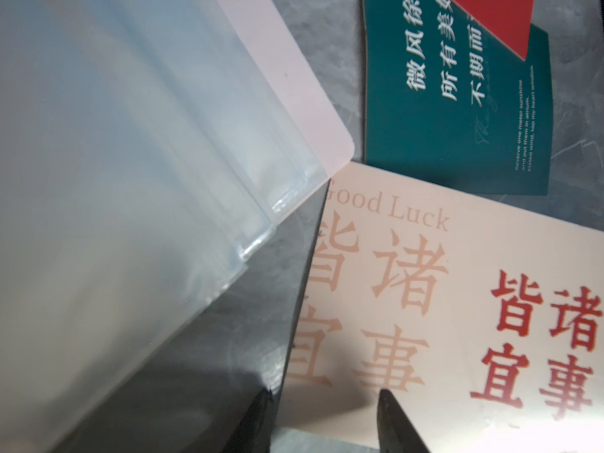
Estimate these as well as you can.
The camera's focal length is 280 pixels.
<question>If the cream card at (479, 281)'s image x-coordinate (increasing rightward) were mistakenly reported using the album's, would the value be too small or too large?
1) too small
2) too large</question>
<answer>1</answer>
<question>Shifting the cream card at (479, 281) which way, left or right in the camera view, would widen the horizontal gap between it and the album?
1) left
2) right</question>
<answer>2</answer>
